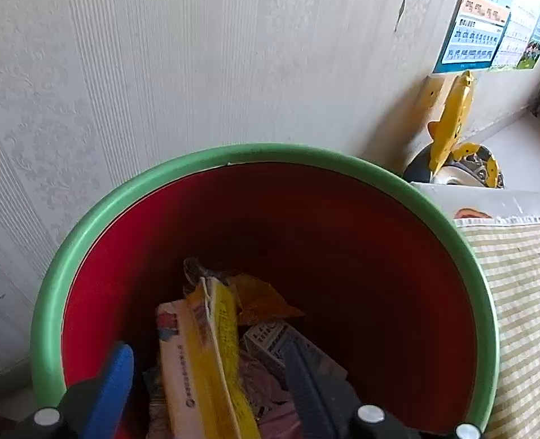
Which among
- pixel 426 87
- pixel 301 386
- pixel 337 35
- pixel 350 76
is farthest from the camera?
pixel 426 87

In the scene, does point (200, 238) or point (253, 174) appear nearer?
point (253, 174)

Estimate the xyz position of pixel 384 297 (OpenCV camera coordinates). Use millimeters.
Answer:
(88, 56, 248)

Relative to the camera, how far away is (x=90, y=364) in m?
0.153

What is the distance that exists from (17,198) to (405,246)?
33.4cm

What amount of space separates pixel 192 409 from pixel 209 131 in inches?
11.31

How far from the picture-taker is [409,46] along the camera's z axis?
49.6 cm

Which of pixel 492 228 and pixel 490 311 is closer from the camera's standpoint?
pixel 490 311

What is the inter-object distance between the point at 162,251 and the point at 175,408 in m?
0.110

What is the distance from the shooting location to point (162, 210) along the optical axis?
21.5cm

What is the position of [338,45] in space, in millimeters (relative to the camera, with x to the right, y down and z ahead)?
(95, -224, 403)

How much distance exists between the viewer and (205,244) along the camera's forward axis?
0.875 feet

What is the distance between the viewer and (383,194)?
224 millimetres

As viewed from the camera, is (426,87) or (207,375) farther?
(426,87)

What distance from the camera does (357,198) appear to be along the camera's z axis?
236 mm

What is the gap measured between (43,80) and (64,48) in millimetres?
31

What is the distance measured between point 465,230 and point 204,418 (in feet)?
0.791

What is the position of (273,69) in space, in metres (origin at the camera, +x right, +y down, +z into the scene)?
(0.009, -0.170, 0.369)

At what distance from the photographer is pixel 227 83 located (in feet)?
1.137

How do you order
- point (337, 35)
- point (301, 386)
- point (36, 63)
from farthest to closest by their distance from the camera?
1. point (337, 35)
2. point (36, 63)
3. point (301, 386)

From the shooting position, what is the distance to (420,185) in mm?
279

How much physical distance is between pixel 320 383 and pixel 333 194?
0.559 ft

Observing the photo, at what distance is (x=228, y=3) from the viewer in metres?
0.274
